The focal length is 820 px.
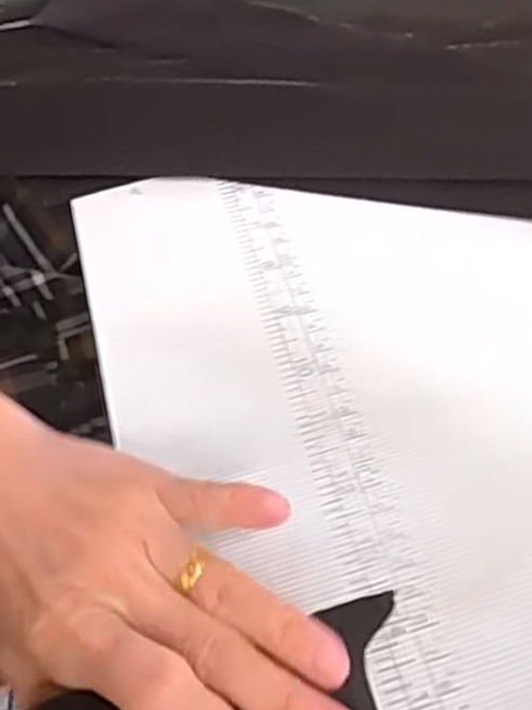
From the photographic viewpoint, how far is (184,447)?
0.303m

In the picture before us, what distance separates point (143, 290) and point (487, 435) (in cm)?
15.0

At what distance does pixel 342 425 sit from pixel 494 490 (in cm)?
5.8

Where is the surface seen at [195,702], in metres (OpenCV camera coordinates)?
(-0.019, 0.093, 0.227)

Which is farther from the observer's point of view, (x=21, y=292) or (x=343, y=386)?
(x=21, y=292)

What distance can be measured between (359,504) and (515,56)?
23.3cm

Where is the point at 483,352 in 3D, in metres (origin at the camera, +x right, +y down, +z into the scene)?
(0.084, -0.001, 0.312)

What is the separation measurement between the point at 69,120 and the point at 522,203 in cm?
21.1

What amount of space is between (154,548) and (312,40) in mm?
257

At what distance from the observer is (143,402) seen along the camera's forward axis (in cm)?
31.2

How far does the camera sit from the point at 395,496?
284 millimetres

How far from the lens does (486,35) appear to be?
38.9 cm

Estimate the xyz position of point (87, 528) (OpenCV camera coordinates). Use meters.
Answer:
(-0.053, 0.052, 0.254)

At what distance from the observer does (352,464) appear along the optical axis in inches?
11.51

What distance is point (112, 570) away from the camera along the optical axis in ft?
0.806

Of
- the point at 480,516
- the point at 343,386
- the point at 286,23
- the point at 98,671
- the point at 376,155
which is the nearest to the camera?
the point at 98,671

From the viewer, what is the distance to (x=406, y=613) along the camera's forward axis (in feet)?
0.858

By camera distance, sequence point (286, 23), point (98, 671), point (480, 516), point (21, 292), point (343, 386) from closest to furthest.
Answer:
1. point (98, 671)
2. point (480, 516)
3. point (343, 386)
4. point (286, 23)
5. point (21, 292)

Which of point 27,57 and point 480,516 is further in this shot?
point 27,57

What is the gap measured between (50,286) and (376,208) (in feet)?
0.930

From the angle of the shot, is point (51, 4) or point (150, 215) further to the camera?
point (51, 4)

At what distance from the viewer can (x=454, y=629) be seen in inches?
10.13

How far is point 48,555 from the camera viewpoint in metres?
0.246
